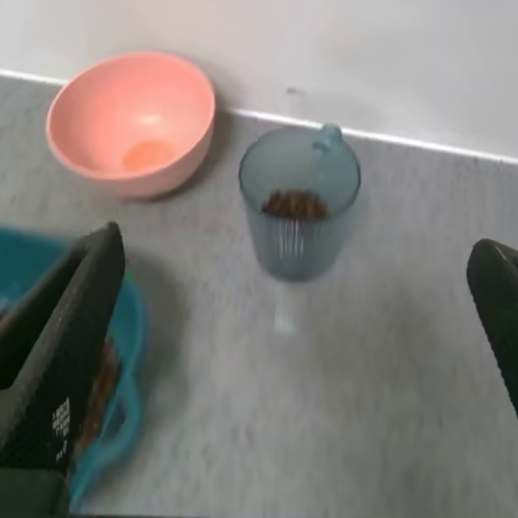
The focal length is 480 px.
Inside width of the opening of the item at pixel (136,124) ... 13.9 cm
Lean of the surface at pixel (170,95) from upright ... 30°
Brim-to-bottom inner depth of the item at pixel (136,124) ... 6.8 cm
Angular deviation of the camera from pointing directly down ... 29°
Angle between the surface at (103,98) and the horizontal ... 63°
